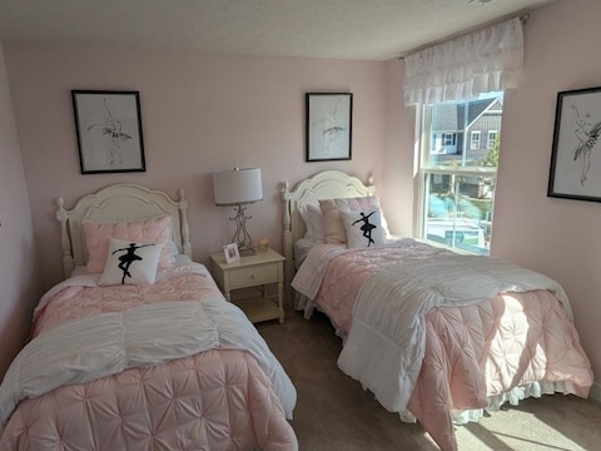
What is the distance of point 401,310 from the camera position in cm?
207

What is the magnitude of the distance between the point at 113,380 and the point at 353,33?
262 cm

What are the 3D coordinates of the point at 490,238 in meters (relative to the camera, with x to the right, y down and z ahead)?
(1.43, 0.10, 3.02)

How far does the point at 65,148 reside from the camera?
2740 mm

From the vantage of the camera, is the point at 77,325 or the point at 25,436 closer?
the point at 25,436

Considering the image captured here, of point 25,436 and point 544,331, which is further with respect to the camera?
point 544,331

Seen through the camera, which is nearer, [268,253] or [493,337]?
[493,337]

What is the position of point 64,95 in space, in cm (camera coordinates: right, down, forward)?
(-178, -98, 267)

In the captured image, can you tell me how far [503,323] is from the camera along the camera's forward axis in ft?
6.88

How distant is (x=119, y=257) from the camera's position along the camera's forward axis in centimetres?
245

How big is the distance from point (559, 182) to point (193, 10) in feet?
7.92

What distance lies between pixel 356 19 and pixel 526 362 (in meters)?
2.23

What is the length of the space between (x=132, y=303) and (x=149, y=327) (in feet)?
1.62

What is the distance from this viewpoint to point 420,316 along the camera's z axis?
1968 mm

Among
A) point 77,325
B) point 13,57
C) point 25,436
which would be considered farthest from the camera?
point 13,57

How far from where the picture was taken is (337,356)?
2.77 meters

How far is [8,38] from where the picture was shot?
7.68 feet

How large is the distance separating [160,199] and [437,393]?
94.3 inches

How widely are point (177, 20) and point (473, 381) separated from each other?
2.59 meters

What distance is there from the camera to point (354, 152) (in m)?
3.79

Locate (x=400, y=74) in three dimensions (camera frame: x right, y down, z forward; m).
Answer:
(0.92, -1.41, 3.62)

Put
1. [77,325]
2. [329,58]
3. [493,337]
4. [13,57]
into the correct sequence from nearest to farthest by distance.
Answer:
[77,325]
[493,337]
[13,57]
[329,58]

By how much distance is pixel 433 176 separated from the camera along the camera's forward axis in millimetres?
3569
